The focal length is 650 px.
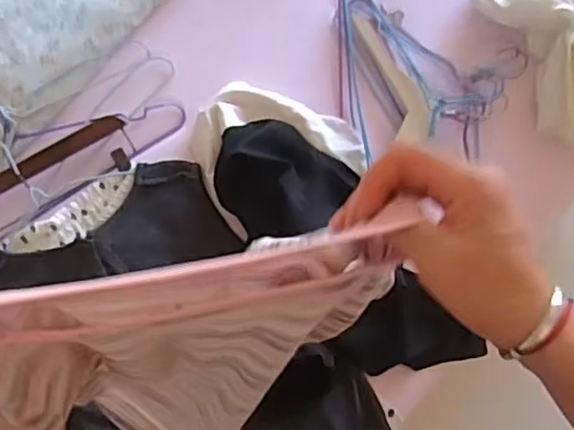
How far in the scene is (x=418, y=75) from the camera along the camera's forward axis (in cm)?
98.8

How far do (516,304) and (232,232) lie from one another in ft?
2.036

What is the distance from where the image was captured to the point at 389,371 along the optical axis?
0.866 meters

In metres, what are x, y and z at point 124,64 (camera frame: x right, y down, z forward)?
(-0.225, -0.198, 0.938)

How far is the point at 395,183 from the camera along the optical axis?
34.6cm

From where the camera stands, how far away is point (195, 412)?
62.4cm

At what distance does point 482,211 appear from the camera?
0.325 metres

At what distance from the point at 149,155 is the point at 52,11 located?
0.227 meters

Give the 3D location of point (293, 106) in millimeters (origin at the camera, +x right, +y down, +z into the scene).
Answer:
(7, -142, 942)

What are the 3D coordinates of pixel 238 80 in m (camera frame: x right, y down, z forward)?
(-0.069, -0.179, 0.955)

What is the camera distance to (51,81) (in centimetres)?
90.6

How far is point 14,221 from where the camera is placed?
33.75 inches

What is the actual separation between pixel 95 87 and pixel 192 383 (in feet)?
1.653

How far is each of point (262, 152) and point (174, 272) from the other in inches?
21.05

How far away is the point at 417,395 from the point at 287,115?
0.431 metres

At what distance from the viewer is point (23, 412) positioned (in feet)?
1.330

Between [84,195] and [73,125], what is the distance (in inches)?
3.71

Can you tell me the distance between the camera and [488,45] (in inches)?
40.15
